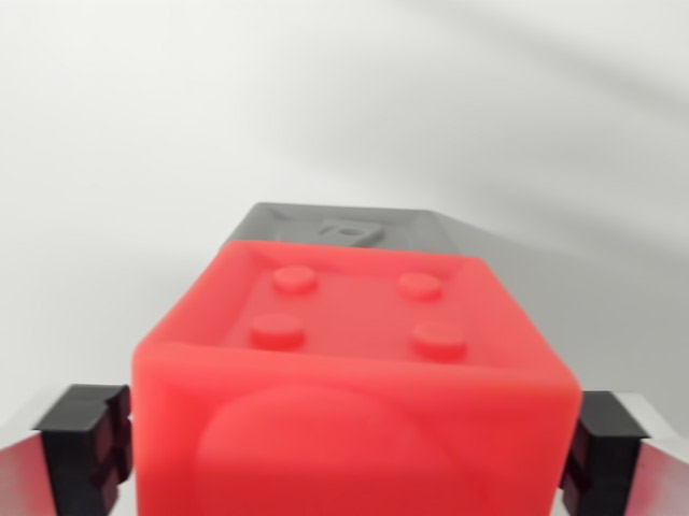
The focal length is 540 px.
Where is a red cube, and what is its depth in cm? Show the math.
Position in the image: (321, 381)
Endpoints: (134, 378), (574, 378)
Span in the image = 574 − 134 = 440 px
Real span ≈ 5.2 cm
Distance = focal length × real span ÷ span in the image = 540 × 5.2 ÷ 440 = 6.4 cm
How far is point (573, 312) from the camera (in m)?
0.175
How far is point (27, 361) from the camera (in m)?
0.179
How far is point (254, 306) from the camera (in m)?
0.082
